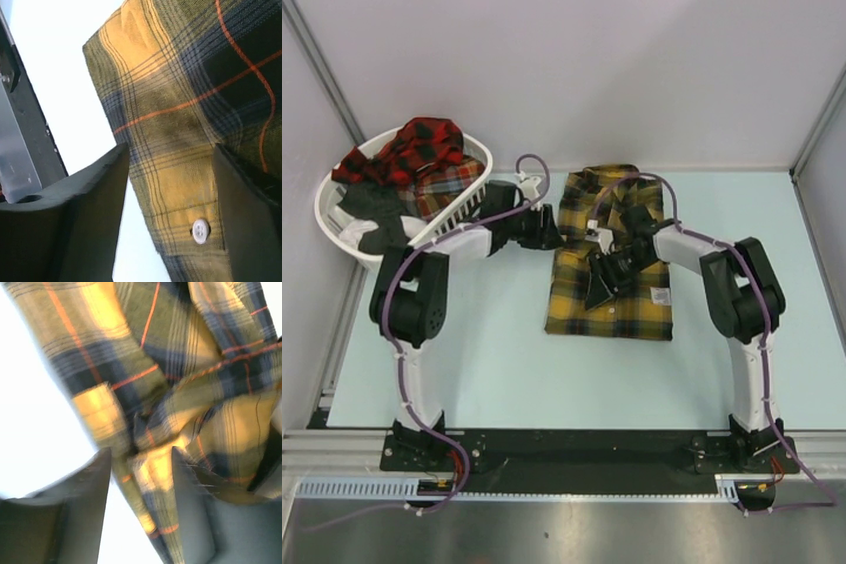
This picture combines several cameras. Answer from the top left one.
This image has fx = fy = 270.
**How far to the side of the end effector does the white button at (200,229) lie? I need it in centimetres.**
1.6 to the right

